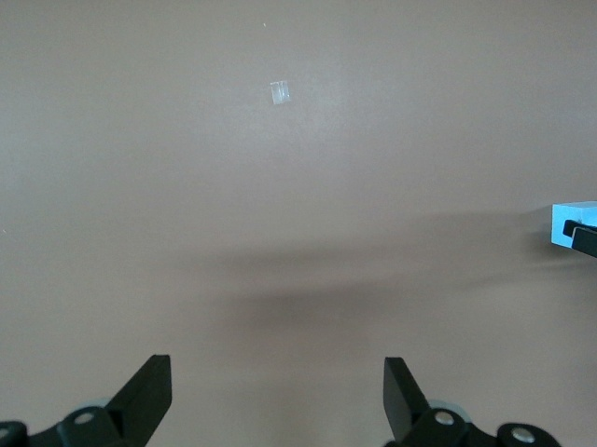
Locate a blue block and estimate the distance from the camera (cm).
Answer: (562, 215), 52.3 cm
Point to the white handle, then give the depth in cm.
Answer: Can't see any white handle.
